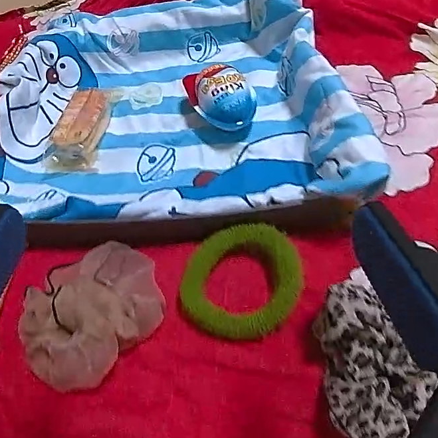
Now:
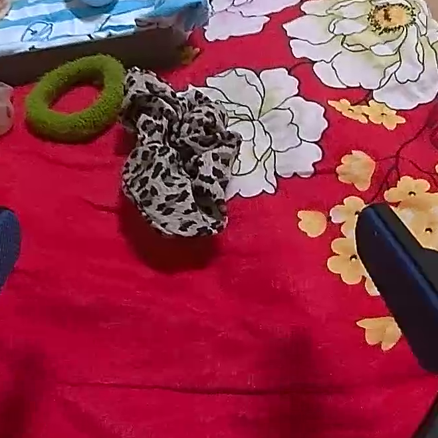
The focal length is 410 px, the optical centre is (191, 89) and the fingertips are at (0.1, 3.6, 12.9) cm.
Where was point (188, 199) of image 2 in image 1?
[405, 434]
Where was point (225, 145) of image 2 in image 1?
[433, 368]
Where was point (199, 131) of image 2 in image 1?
[407, 357]
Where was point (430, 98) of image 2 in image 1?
out of view
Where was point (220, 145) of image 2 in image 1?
[430, 374]
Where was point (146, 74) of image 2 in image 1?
[354, 296]
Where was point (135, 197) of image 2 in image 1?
[352, 436]
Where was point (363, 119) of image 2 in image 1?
out of view
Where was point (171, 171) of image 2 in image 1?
[386, 406]
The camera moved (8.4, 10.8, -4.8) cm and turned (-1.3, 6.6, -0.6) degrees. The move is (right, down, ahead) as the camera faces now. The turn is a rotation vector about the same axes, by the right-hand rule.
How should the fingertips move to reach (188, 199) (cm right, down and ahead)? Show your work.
Match in image 1: (405, 434)
Lens distortion: too large to triangulate
Depth ≈ 17.8 cm
Right of the camera = (x - centre x) * depth / focal length = (188 - 191) * 17.8 / 410 = -0.1 cm
Down from the camera = (y - centre y) * depth / focal length = (199 - 89) * 17.8 / 410 = 4.8 cm
Offset = (right, down, depth) - fingertips = (-0.1, 4.8, 17.8) - (0.1, 3.6, 12.9) = (-0.2, 1.2, 4.9) cm
Between the fingers? no
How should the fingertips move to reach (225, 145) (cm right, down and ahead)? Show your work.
Match in image 1: (433, 368)
Lens distortion: too large to triangulate
Depth ≈ 20.4 cm
Right of the camera = (x - centre x) * depth / focal length = (225 - 191) * 20.4 / 410 = 1.7 cm
Down from the camera = (y - centre y) * depth / focal length = (145 - 89) * 20.4 / 410 = 2.8 cm
Offset = (right, down, depth) - fingertips = (1.7, 2.8, 20.4) - (0.1, 3.6, 12.9) = (1.6, -0.8, 7.5) cm
Between the fingers? no
